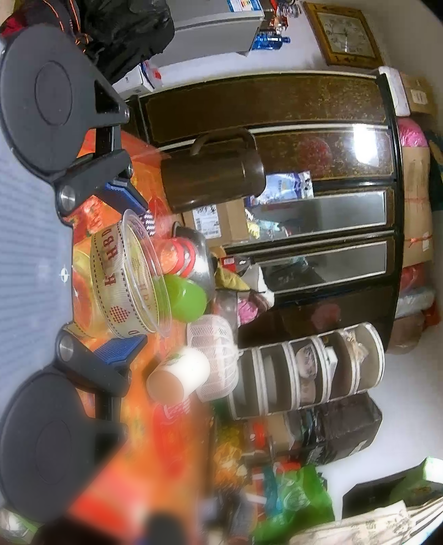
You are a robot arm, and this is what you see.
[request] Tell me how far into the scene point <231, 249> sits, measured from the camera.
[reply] about 135.1 cm
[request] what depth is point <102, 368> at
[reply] about 7.8 cm
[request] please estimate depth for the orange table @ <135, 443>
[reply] about 23.4 cm
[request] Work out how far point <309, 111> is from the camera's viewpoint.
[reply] about 101.4 cm
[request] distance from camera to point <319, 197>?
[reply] about 120.1 cm
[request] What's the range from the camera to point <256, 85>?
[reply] about 98.1 cm
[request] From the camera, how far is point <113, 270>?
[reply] about 11.5 cm
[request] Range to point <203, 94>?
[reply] about 101.8 cm
